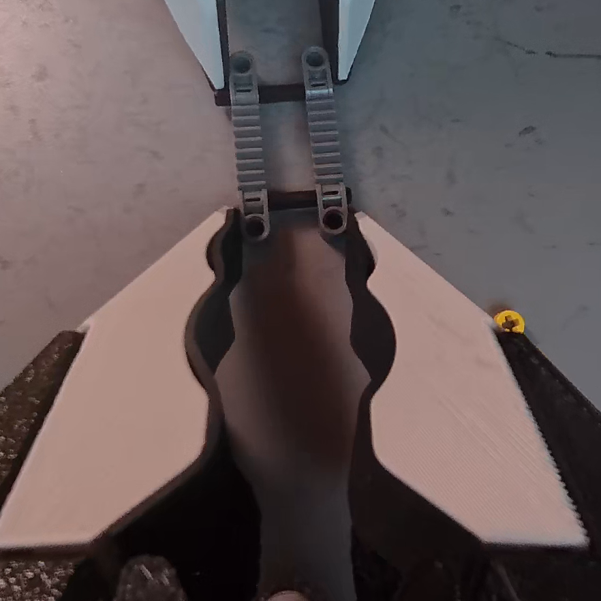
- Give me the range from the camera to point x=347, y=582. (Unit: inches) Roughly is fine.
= 6
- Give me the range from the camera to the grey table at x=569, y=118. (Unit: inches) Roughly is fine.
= 6
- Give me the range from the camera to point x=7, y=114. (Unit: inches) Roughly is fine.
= 6
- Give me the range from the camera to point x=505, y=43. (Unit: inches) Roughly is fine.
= 7
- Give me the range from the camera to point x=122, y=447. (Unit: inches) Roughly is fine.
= 3
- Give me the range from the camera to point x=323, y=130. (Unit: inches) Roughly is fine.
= 6
